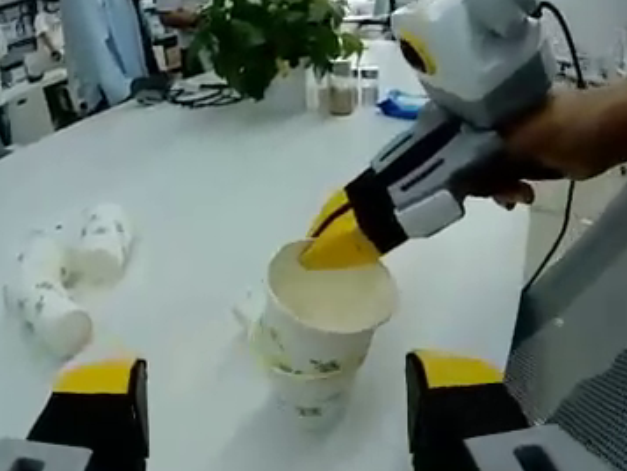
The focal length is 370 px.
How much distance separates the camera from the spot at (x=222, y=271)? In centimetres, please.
40.5 centimetres
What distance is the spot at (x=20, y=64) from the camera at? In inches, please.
135.2 inches
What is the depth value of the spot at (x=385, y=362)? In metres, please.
0.303 metres
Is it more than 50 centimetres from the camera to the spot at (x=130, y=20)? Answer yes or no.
yes
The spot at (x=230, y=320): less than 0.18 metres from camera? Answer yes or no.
no
